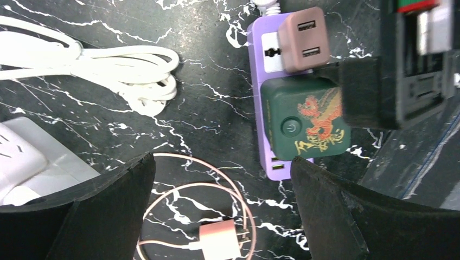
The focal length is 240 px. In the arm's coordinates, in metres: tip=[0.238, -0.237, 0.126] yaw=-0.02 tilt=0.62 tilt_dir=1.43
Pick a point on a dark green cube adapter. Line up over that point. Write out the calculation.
Dark green cube adapter: at (307, 129)
Spot straight below the gripper: (214, 122)
Gap right in the picture: about 0.062 m
Gap up in the picture: about 0.015 m (measured in the arm's xy plane; from this camera angle, the point appears below the landing spot)
Picture right, in the arm's axes = (cos(yaw), sin(yaw)) = (cos(-0.02), sin(-0.02)) = (1.000, -0.020)
Picture up, in the arm's axes = (-sin(yaw), cos(yaw)) = (0.020, 1.000)
Move = gap right * picture right + gap up * picture up = 0.062 * (1.000, -0.020) + 0.015 * (0.020, 1.000) = (0.062, 0.014) m
New position = tip + move = (0.238, -0.237) + (0.062, 0.014) = (0.300, -0.223) m
Length of the move = sqrt(0.062^2 + 0.014^2) = 0.064 m
Lined up already (within 0.02 m)? 0.064 >= 0.02, so no
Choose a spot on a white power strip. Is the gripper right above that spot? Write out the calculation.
White power strip: at (23, 161)
Spot straight below the gripper: (214, 122)
Gap right in the picture: about -0.165 m
Gap up in the picture: about -0.018 m
Picture right, in the arm's axes = (cos(yaw), sin(yaw)) = (cos(-0.02), sin(-0.02)) = (1.000, -0.020)
Picture up, in the arm's axes = (-sin(yaw), cos(yaw)) = (0.020, 1.000)
Move = gap right * picture right + gap up * picture up = -0.165 * (1.000, -0.020) + (-0.018) * (0.020, 1.000) = (-0.165, -0.015) m
New position = tip + move = (0.238, -0.237) + (-0.165, -0.015) = (0.073, -0.252) m
Length of the move = sqrt((-0.165)^2 + (-0.015)^2) = 0.166 m
Lined up (within 0.02 m)? 0.166 >= 0.02, so no
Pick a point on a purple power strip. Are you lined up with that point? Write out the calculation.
Purple power strip: at (267, 70)
Spot straight below the gripper: (214, 122)
Gap right in the picture: about 0.043 m
Gap up in the picture: about 0.056 m
Picture right, in the arm's axes = (cos(yaw), sin(yaw)) = (cos(-0.02), sin(-0.02)) = (1.000, -0.020)
Picture up, in the arm's axes = (-sin(yaw), cos(yaw)) = (0.020, 1.000)
Move = gap right * picture right + gap up * picture up = 0.043 * (1.000, -0.020) + 0.056 * (0.020, 1.000) = (0.044, 0.055) m
New position = tip + move = (0.238, -0.237) + (0.044, 0.055) = (0.282, -0.182) m
Length of the move = sqrt(0.044^2 + 0.055^2) = 0.070 m
Lined up (within 0.02 m)? 0.070 >= 0.02, so no
